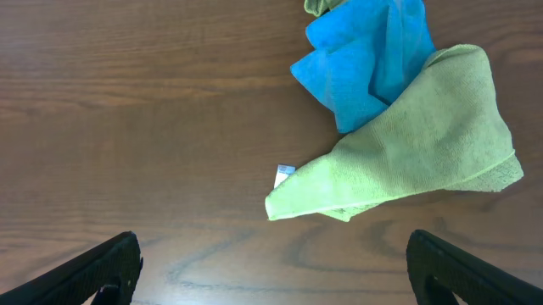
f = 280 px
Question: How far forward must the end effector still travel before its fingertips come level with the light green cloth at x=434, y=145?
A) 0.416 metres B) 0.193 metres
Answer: B

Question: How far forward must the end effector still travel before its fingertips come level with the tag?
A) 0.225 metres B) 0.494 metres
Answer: A

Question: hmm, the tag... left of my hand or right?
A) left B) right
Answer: B

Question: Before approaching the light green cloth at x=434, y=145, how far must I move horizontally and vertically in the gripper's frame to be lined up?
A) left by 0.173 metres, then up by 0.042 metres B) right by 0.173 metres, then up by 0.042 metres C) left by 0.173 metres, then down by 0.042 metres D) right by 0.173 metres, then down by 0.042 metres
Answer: D

